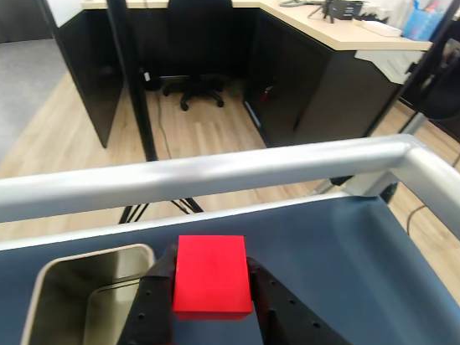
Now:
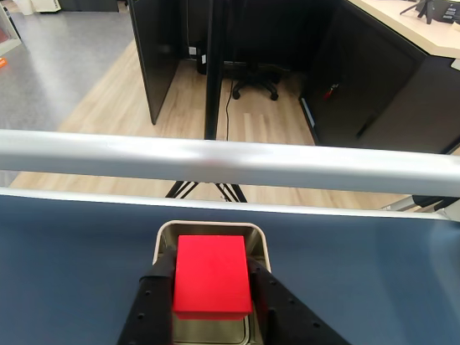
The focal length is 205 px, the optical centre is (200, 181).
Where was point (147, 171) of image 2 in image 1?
[51, 211]
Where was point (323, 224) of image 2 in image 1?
[247, 225]
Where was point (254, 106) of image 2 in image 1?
[203, 115]
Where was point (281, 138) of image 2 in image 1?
[232, 141]
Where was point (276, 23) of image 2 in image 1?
[206, 36]
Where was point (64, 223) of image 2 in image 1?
out of view
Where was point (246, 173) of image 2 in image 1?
[154, 194]
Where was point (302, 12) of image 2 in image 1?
[227, 24]
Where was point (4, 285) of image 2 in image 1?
out of view
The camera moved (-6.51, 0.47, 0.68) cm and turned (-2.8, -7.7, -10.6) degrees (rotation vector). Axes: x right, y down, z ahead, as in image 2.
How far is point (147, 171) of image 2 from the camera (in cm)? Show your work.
Match in image 1: (51, 211)
Lens distortion: small
Without the rotation = (51, 211) rotated by (2.8, 7.7, 10.6) degrees = (88, 176)
Shift in x = 88 − 147 = -59 px
Pixels from centre = 88 − 200 = -112 px
Depth = (focal length × move right − pixels from centre × move ahead) ÷ shift = (205 × (-6.51) − (-112) × 0.68) ÷ (-59) = (-1334.55 − (-76.16)) ÷ (-59) = -1258.39 ÷ (-59) = 21.3 cm
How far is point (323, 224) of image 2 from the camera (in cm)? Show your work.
Match in image 1: (247, 225)
Lens distortion: small
Without the rotation = (247, 225) rotated by (2.8, 7.7, 10.6) degrees = (268, 227)
Shift in x = 268 − 323 = -55 px
Pixels from centre = 268 − 200 = 68 px
Depth = (focal length × move right − pixels from centre × move ahead) ÷ shift = (205 × (-6.51) − 68 × 0.68) ÷ (-55) = (-1334.55 − 46.24) ÷ (-55) = -1380.79 ÷ (-55) = 25.1 cm
